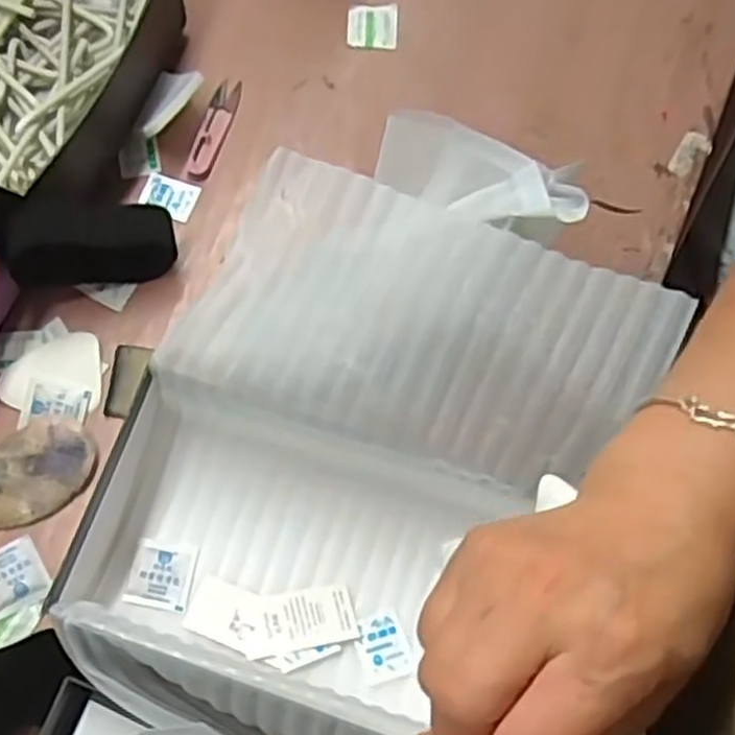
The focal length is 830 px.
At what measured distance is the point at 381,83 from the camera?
2.477 feet

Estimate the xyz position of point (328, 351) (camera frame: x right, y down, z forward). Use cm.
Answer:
(-2.6, -0.9, 53.2)

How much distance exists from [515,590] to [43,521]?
1.454ft

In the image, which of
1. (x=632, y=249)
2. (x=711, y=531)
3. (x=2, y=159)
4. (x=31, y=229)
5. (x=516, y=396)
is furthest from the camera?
(x=632, y=249)

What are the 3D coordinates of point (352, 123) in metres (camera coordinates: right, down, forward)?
(-0.016, -0.211, 0.749)

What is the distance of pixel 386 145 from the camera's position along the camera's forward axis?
58.7cm

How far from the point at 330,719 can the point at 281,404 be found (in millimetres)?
200

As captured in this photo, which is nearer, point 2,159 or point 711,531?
point 711,531

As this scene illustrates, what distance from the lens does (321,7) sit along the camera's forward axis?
773 mm

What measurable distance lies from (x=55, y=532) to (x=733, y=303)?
18.34 inches

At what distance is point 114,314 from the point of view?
65.2 centimetres

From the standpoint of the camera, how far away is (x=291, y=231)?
56.8cm

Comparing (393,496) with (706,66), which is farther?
(706,66)

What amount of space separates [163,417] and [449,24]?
45.6cm

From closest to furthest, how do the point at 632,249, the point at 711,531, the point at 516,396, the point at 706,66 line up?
the point at 711,531, the point at 516,396, the point at 632,249, the point at 706,66

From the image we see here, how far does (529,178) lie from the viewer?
21.94 inches

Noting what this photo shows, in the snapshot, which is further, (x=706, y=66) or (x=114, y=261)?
(x=706, y=66)

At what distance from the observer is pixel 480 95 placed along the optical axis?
2.521 ft

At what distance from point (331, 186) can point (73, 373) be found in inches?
9.59

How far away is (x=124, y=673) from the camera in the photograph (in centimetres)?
50.4

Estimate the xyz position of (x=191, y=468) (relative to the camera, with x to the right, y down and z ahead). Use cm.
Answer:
(-13.0, 7.5, 59.5)

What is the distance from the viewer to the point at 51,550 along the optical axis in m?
0.579

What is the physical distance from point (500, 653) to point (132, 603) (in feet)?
1.270
